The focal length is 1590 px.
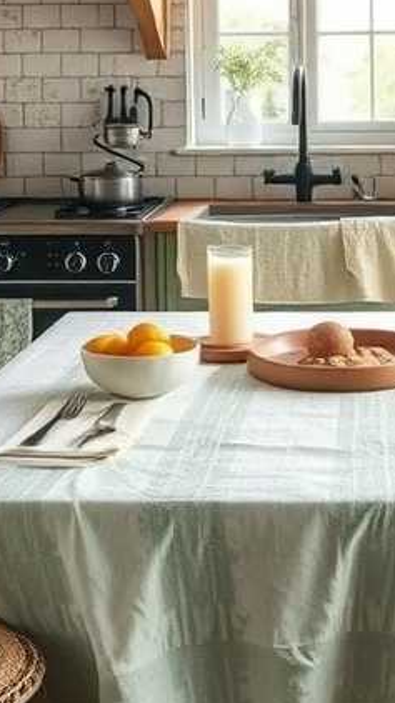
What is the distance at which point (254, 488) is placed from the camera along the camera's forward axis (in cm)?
239

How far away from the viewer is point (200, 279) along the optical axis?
487 cm

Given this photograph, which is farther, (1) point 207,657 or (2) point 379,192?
(2) point 379,192

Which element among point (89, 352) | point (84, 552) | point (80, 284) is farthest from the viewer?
point (80, 284)

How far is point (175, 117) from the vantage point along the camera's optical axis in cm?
554

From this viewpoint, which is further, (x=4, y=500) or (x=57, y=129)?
(x=57, y=129)

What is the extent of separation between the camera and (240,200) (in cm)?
552

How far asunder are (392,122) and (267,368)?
275 centimetres

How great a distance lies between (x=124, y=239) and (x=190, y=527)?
2.65 m

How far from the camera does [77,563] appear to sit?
237cm

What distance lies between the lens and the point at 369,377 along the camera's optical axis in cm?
291

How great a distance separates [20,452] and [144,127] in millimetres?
3151

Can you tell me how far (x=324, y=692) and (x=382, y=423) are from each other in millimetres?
491

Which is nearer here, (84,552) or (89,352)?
(84,552)

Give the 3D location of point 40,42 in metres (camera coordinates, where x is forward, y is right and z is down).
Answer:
(5.53, -0.55, -1.08)

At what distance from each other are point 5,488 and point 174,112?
328 centimetres

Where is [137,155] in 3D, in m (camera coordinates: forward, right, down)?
(5.58, -0.21, -0.69)

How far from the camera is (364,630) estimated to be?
2.42m

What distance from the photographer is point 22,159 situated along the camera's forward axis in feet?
18.4

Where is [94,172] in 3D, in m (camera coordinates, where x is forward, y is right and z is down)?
(5.29, -0.34, -0.60)

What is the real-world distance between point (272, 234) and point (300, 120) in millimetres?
592

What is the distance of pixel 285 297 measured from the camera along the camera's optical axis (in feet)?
15.8

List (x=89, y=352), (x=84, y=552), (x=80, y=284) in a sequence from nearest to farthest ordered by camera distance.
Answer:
(x=84, y=552) < (x=89, y=352) < (x=80, y=284)
